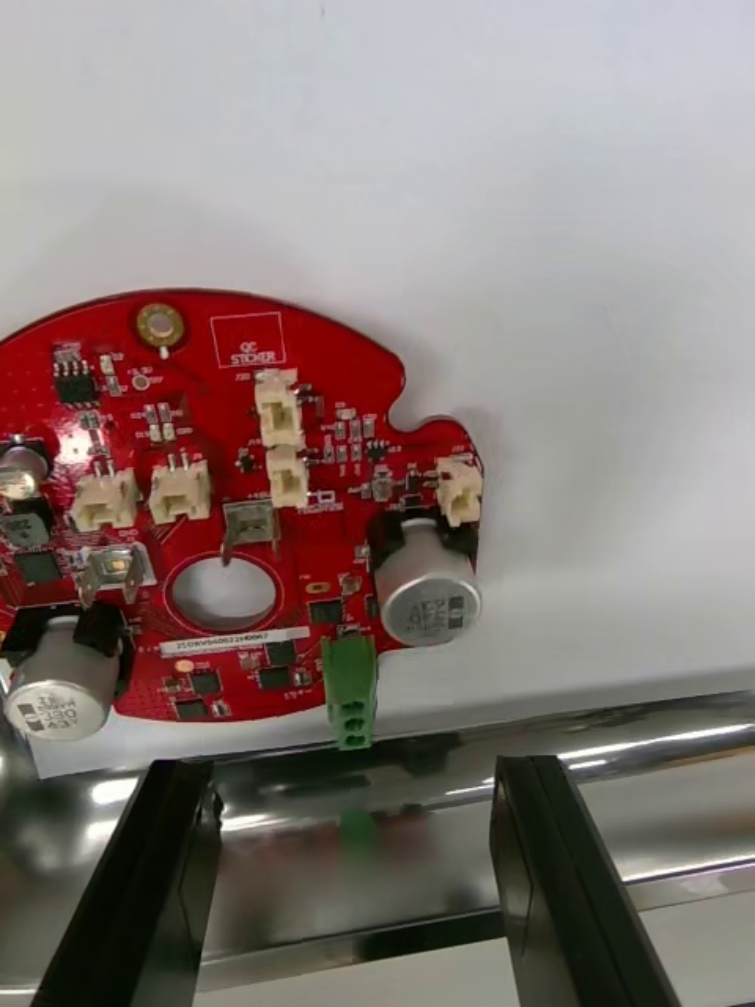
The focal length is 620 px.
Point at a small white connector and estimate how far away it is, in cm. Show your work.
Pixel: (460, 491)
Edge pixels: (459, 461), (459, 524)
Apparent size = 524 - 461 = 63 px
Actual size ≈ 1.0 cm
Distance from the camera = focal length * actual size / apparent size = 620 * 1.0 / 63 = 9.8 cm
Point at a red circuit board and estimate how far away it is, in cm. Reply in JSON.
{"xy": [345, 389], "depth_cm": 9.0}
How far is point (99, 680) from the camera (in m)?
0.10
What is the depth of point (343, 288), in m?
0.10
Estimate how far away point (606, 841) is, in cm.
13.7
